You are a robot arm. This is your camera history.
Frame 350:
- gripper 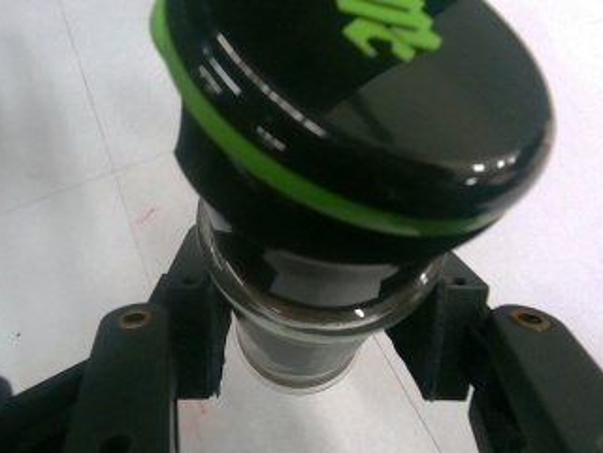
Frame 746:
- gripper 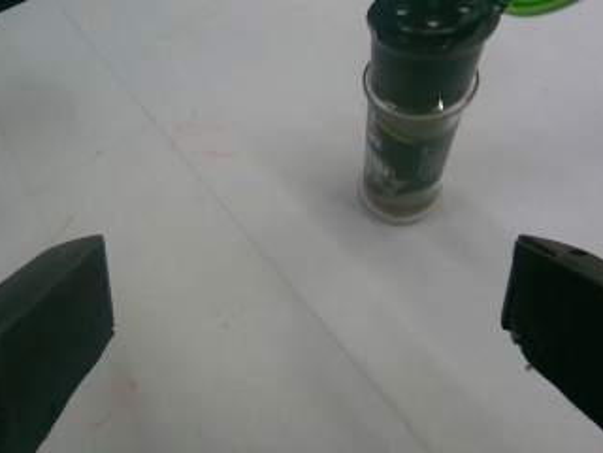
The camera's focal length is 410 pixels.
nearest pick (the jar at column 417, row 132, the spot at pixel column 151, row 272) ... jar at column 417, row 132
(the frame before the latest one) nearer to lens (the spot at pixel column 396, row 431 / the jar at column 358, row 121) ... jar at column 358, row 121
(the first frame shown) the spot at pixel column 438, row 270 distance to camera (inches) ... 3.1
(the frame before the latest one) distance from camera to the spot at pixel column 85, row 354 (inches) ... 7.4
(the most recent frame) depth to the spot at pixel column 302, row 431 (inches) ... 6.5
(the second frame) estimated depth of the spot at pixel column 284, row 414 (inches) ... 6.7
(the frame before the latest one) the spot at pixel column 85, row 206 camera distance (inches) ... 9.0
